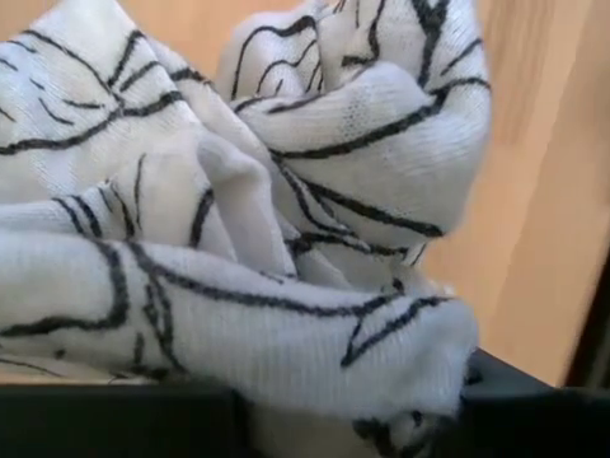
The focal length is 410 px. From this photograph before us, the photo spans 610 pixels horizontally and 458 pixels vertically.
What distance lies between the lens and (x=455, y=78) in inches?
2.96

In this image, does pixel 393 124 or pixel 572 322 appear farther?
pixel 572 322

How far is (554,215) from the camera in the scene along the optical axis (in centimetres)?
22.7

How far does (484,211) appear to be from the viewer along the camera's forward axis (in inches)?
8.87

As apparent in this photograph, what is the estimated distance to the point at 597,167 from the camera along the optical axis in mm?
226

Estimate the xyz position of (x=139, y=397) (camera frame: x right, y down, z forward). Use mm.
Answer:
(-14, 15, 34)

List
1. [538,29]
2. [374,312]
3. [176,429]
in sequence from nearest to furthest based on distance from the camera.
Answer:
[176,429] → [374,312] → [538,29]

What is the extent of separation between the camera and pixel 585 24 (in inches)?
8.67

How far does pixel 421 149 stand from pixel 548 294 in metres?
0.20

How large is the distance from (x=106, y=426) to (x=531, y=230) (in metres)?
0.24

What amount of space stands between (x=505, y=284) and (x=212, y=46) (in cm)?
20.1

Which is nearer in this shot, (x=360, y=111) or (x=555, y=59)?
(x=360, y=111)

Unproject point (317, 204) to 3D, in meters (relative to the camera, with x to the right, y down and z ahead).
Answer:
(0.002, -0.004, 0.075)

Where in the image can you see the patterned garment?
[359, 369]

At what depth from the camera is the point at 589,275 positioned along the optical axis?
23.0cm

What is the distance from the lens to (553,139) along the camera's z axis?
0.22 m

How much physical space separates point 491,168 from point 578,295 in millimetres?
84

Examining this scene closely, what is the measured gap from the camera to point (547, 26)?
0.22 m
